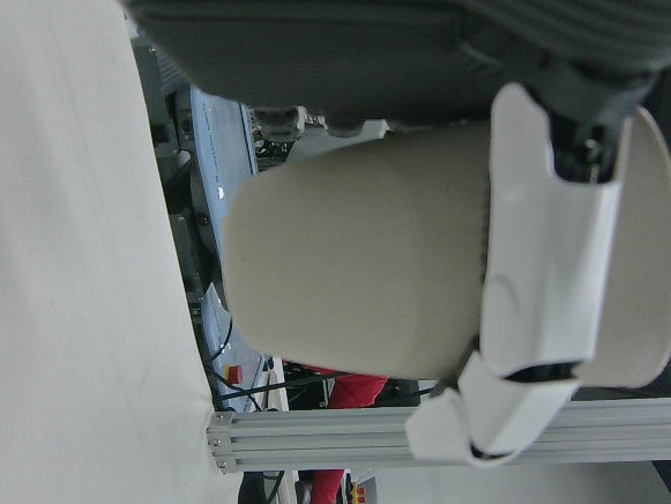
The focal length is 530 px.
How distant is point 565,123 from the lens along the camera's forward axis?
0.242 ft

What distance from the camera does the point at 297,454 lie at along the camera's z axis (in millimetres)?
597

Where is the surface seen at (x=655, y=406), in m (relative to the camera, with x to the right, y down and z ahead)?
(0.328, 0.158, 0.537)

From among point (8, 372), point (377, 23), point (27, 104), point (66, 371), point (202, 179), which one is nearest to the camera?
point (377, 23)

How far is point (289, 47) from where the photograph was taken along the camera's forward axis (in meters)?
0.081

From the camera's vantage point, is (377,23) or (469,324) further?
(469,324)

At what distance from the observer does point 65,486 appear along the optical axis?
13.47 inches

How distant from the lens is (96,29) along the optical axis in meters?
0.412

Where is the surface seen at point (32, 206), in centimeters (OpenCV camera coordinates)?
(-18.3, -2.8, 32.7)

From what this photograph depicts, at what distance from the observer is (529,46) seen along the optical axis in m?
0.072

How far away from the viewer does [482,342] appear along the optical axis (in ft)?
0.307

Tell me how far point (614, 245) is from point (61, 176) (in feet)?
1.157

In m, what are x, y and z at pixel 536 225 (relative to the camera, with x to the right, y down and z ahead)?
(0.030, -0.004, 0.078)

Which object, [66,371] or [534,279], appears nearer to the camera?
[534,279]

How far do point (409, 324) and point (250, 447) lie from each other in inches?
21.44

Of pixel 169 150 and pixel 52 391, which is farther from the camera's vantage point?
pixel 169 150

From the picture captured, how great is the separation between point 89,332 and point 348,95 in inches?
13.58

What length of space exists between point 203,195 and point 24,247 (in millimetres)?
317

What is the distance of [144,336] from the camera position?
462 mm

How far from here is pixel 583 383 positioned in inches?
4.18

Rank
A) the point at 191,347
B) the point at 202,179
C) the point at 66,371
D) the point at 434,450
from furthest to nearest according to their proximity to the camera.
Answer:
1. the point at 202,179
2. the point at 191,347
3. the point at 66,371
4. the point at 434,450

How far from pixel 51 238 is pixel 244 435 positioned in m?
0.343

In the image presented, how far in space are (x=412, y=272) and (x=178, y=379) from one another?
0.471m
